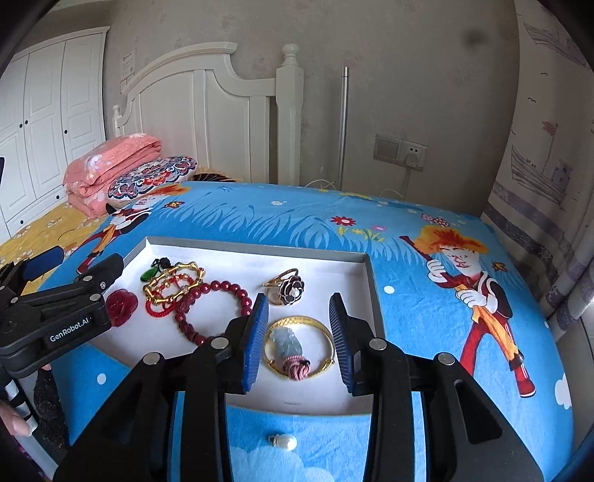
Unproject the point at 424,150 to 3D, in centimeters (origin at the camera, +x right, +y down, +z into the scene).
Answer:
(40.9, -30.7, 61.6)

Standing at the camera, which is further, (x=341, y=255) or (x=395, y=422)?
(x=341, y=255)

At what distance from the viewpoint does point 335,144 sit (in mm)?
738

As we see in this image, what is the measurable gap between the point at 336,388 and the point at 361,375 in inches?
4.28

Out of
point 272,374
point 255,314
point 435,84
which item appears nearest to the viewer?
point 255,314

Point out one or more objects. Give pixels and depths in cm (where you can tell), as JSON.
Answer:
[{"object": "dark red bead bracelet", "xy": [212, 307]}, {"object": "loose pearl earring", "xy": [284, 442]}, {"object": "white tray", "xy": [345, 274], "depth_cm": 25.8}, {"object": "pale jade pendant", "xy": [284, 343], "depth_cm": 17.5}, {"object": "flower ring", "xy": [288, 288]}, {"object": "gold link bracelet", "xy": [175, 283]}]

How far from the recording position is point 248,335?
0.08m

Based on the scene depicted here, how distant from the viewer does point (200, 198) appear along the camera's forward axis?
428 mm

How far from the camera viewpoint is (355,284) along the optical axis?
0.807 feet

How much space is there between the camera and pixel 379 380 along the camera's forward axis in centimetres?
5.9

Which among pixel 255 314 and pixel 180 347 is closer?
pixel 255 314

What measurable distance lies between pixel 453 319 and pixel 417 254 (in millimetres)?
122

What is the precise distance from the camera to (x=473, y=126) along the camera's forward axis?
0.49 meters

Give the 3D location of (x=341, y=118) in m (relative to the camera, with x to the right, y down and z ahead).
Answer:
(0.128, -0.382, 0.606)

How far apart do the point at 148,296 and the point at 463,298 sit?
0.38 meters

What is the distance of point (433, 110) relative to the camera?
0.54 m

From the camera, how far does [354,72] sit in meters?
0.57

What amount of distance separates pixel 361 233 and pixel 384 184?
48.0 centimetres
